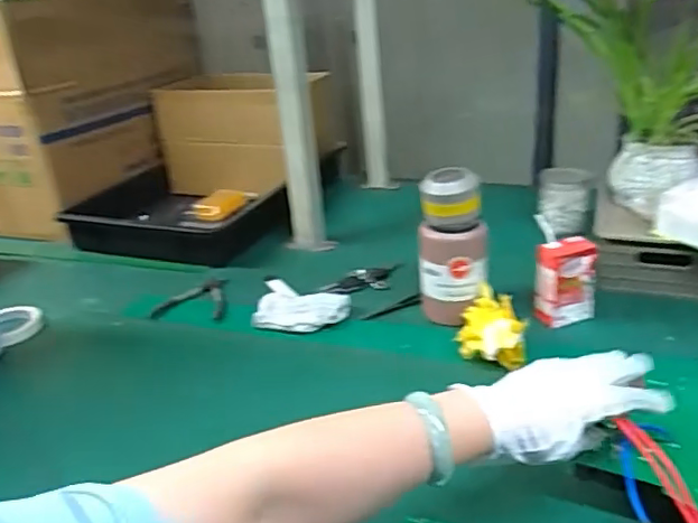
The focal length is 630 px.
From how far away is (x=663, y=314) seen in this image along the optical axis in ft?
2.759

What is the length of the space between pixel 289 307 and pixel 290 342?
52 millimetres

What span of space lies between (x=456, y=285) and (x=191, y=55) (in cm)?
79.9

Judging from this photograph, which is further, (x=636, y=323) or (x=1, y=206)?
(x=1, y=206)

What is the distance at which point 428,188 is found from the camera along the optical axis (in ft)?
2.573

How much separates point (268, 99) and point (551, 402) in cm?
88.4

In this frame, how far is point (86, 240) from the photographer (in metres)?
1.188

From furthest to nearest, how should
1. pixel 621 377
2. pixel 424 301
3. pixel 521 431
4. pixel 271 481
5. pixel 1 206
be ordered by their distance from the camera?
pixel 1 206, pixel 424 301, pixel 621 377, pixel 521 431, pixel 271 481

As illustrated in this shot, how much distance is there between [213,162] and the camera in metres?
1.300

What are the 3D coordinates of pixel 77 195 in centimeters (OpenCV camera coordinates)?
(-57.2, -14.0, 134.1)

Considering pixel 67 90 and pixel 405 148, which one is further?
pixel 405 148

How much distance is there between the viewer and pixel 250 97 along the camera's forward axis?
121.3 cm

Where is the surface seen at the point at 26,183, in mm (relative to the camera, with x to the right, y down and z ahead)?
(-579, -141, 1141)

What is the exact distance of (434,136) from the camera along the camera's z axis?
6.782 ft

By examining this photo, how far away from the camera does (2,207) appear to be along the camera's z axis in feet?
3.788

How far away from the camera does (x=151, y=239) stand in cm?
116.7

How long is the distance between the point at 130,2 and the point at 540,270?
915 millimetres

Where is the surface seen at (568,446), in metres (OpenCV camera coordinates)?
(0.169, 0.142, 0.476)

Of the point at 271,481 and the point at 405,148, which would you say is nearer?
the point at 271,481

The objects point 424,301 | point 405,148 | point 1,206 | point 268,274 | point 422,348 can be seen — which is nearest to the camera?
point 422,348

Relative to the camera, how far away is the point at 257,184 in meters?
1.289

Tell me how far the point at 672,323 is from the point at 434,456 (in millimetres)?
539

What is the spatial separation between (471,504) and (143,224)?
2.432 ft
